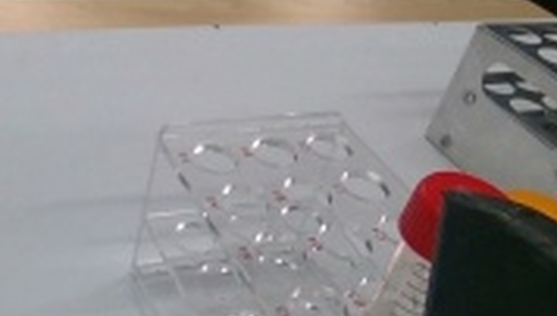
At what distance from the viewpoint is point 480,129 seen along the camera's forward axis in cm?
40.6

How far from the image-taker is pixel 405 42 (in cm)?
56.1

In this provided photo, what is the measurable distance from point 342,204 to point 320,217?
1.3 cm

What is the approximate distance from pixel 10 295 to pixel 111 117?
0.478 feet

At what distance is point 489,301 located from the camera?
95 millimetres

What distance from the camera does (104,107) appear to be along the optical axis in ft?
1.249

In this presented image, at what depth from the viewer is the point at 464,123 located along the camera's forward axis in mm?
415

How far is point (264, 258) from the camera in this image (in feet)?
0.676

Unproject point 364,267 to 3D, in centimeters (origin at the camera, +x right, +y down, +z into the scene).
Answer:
(2.5, 3.4, 21.7)

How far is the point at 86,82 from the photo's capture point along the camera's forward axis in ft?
1.309

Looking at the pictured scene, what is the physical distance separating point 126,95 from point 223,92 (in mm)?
63

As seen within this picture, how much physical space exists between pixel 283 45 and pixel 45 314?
1.005 ft

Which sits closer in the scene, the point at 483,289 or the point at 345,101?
the point at 483,289

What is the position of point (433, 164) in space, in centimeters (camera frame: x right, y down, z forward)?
(8.6, 0.5, 41.9)

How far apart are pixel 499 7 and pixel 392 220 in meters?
0.553

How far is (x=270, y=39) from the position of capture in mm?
508

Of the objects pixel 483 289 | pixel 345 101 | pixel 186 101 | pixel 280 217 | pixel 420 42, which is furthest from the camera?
pixel 420 42

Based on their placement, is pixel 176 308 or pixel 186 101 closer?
pixel 176 308

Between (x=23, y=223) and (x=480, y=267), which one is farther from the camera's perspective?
(x=23, y=223)

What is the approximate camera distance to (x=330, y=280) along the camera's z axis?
0.207 meters

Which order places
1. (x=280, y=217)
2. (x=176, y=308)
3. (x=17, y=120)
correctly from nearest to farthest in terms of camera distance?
(x=280, y=217) < (x=176, y=308) < (x=17, y=120)

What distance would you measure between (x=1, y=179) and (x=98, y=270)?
74 millimetres

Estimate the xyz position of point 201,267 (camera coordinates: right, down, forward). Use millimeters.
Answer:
(-33, 47, 293)
